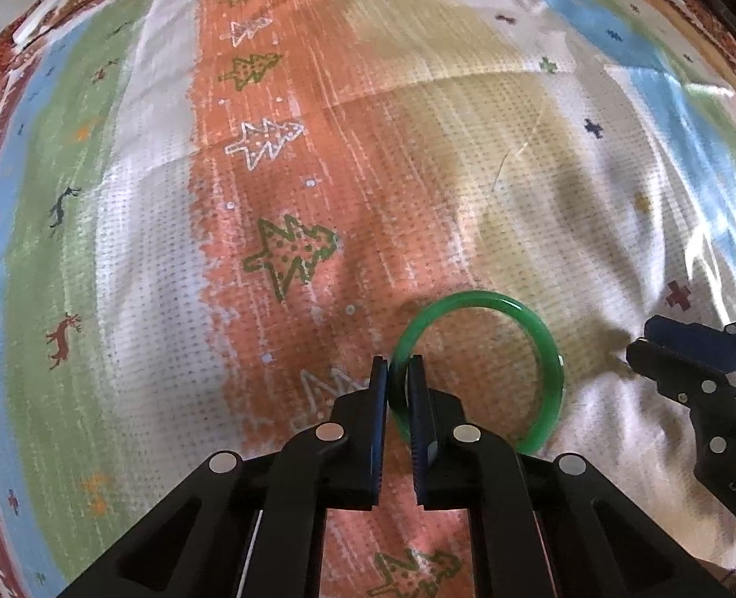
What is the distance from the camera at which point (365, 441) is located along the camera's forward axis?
79mm

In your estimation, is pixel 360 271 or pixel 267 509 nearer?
pixel 267 509

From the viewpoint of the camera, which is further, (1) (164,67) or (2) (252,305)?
(1) (164,67)

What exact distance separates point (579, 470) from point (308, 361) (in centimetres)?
10.2

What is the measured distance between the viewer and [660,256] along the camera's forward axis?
0.454 ft

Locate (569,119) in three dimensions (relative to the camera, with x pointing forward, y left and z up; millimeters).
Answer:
(159, -120, 108)

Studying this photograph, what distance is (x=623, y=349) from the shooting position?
130mm

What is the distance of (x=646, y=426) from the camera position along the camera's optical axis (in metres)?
0.118

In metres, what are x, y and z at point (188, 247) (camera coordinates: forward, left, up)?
(0.143, 0.084, 0.023)

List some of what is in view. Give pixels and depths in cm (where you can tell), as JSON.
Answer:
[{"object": "green bangle", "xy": [534, 332]}, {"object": "colourful striped cloth", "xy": [291, 152], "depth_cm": 15.7}]

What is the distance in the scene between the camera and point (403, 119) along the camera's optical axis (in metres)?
0.159

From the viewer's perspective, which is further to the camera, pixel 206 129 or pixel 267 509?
pixel 206 129

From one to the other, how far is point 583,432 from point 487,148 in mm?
145

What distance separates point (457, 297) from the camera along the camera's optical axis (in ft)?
0.440

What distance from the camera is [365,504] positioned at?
0.066 m

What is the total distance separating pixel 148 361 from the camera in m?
0.128

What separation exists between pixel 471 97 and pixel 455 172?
0.185 ft

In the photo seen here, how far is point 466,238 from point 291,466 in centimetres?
11.6
